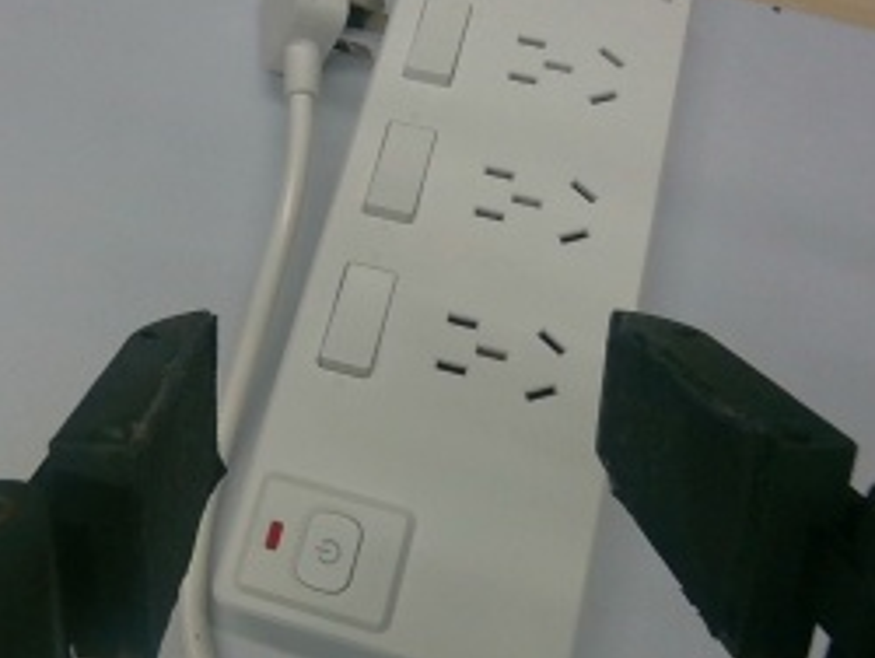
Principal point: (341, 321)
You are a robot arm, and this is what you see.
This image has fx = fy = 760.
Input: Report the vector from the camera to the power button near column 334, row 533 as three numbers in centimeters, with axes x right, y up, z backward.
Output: (-0.2, -5.1, -18.1)
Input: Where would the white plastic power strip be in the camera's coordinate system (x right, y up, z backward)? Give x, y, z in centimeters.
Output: (1.9, -3.9, -18.5)
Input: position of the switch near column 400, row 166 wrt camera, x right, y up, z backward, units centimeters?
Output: (1.6, 4.2, -20.8)
